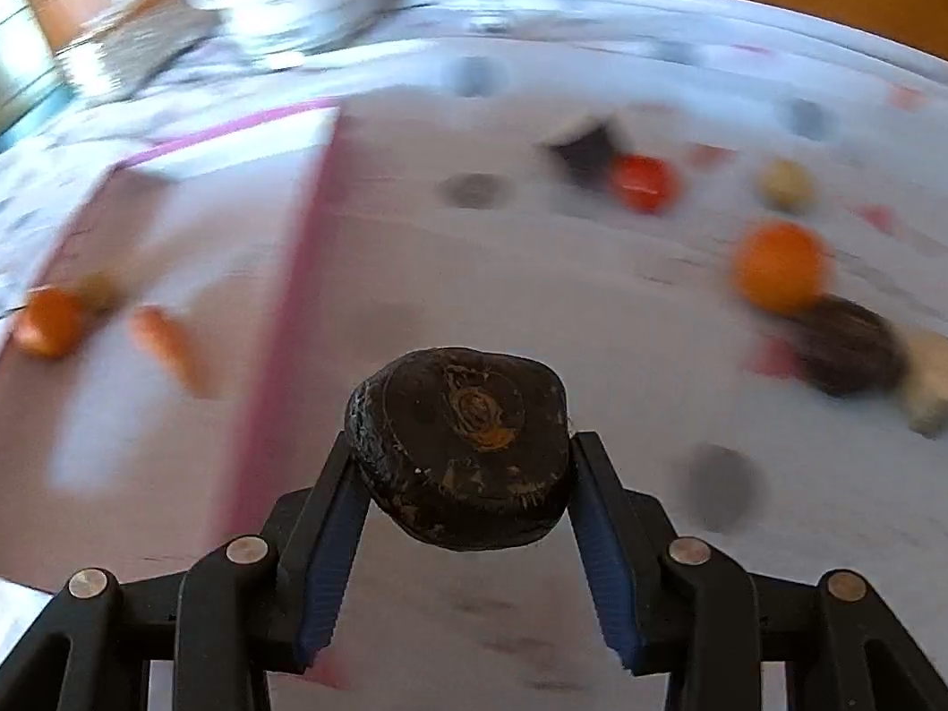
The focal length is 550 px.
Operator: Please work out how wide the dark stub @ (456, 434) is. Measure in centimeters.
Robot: 4.4 centimeters or so.
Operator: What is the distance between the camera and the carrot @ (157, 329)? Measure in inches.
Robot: Close to 8.7 inches.
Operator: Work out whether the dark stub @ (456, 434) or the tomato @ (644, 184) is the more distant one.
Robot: It would be the tomato.
